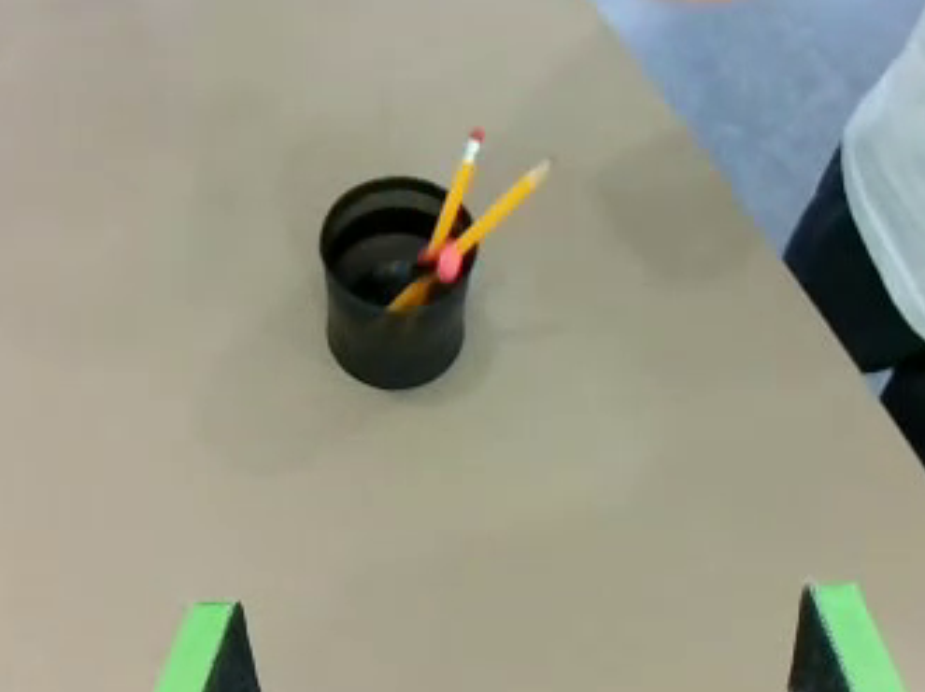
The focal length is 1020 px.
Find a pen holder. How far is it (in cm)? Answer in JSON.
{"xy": [379, 228], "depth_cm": 55.2}
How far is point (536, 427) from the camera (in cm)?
58.9
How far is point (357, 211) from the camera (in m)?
0.54
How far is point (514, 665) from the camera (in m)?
0.52
